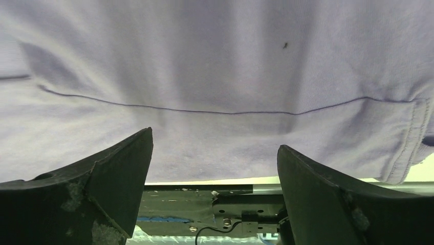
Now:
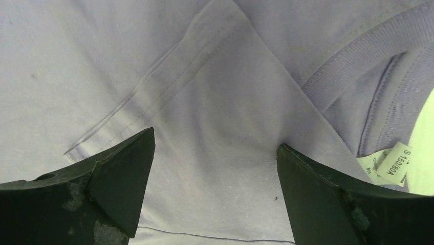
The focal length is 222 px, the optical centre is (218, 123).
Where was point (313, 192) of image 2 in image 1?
on the gripper
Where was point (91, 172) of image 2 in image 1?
on the gripper
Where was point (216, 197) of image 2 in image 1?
[207, 39]
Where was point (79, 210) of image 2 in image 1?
on the gripper
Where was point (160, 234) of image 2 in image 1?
[116, 107]
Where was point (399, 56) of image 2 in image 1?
out of view
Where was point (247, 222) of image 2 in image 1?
[244, 84]
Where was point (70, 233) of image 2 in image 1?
on the gripper
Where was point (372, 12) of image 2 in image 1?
out of view
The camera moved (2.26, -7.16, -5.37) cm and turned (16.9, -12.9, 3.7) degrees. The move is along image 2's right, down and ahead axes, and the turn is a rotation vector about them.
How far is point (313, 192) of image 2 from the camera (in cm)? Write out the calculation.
Match in image 1: it moves with the camera, so can't triangulate
Estimated depth ≈ 9.2 cm
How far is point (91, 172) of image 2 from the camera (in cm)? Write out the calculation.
Match in image 1: it moves with the camera, so can't triangulate
Estimated depth ≈ 8.5 cm
